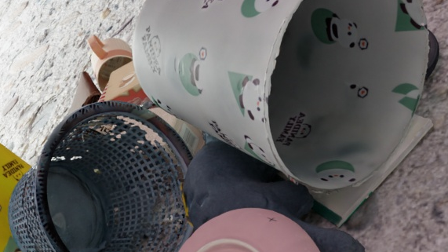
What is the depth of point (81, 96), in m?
1.231
